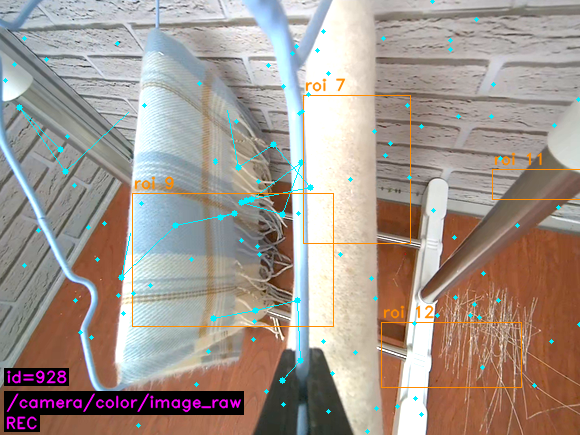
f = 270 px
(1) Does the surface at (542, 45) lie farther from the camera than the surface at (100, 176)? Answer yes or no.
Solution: No
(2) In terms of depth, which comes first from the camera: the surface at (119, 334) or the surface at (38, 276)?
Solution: surface at (119, 334)
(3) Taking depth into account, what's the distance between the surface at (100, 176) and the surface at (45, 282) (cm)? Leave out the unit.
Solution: 26.2
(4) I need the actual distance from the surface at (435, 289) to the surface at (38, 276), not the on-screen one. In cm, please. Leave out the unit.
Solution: 80.8
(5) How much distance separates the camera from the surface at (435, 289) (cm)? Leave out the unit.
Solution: 30.4
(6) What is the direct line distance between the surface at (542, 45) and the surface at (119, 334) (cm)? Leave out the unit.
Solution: 45.5
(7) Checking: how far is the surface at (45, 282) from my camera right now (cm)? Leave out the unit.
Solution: 64.9
